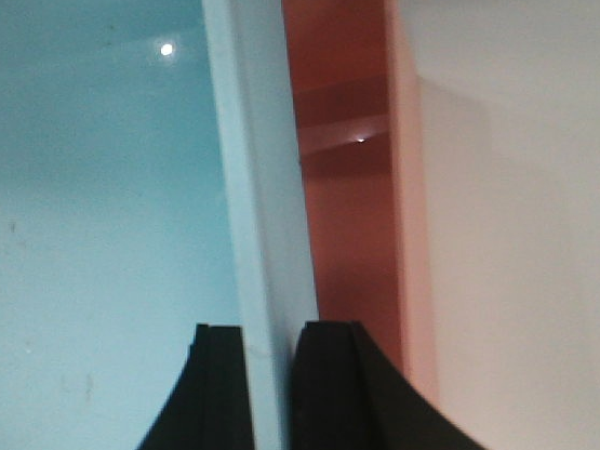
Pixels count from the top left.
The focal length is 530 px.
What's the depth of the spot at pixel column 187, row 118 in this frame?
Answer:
approximately 20.2 cm
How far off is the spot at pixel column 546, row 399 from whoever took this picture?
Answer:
approximately 25.1 cm
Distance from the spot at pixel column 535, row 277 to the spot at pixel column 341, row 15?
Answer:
approximately 15.3 cm
